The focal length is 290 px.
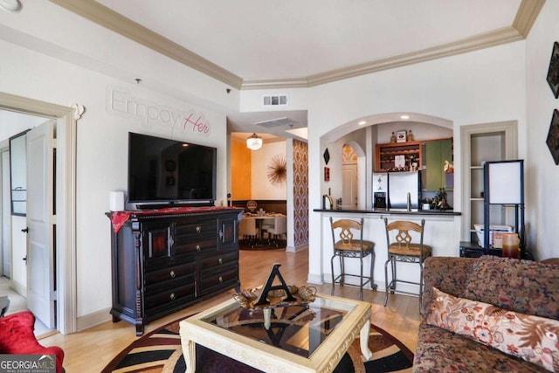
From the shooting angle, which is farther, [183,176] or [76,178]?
[183,176]

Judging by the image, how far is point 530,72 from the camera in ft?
9.39

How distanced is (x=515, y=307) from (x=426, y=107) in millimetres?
2622

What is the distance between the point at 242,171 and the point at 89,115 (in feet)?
18.2

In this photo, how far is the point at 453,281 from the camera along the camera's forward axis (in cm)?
191

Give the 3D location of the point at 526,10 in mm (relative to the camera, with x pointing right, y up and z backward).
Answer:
(2278, 1621, -2650)

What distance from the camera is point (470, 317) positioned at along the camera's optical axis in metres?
1.65

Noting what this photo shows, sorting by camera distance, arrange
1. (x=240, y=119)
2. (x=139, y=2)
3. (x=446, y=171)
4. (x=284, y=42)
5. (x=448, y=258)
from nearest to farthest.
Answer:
1. (x=448, y=258)
2. (x=139, y=2)
3. (x=284, y=42)
4. (x=240, y=119)
5. (x=446, y=171)

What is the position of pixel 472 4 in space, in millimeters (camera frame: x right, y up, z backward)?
(1767, 1667, -2635)

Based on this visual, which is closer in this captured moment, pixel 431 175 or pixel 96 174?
pixel 96 174

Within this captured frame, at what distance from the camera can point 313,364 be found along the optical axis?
4.65 ft

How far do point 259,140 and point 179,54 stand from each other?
287 cm

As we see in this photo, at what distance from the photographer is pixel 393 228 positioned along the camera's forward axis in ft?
11.0

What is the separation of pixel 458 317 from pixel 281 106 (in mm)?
3504

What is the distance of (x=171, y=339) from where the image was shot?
2562mm

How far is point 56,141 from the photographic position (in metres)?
2.76

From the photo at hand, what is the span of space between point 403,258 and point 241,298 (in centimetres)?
218

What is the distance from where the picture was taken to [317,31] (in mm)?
3045

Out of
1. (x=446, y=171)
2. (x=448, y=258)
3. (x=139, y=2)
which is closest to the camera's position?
(x=448, y=258)

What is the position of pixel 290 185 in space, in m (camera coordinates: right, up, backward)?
(0.26, 0.02, -6.79)

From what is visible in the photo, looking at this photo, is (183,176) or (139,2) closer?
(139,2)

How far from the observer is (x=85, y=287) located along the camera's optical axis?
9.30 feet

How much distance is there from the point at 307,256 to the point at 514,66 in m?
4.56
